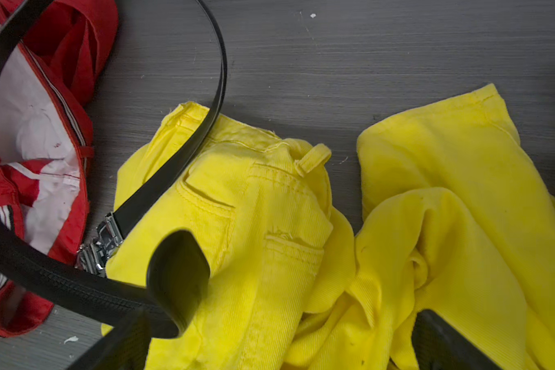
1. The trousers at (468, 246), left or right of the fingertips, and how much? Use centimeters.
Right: 12.6 cm
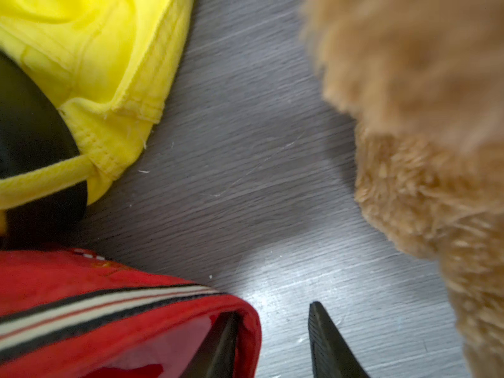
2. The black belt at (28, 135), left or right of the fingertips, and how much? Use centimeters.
Left: 12.2 cm
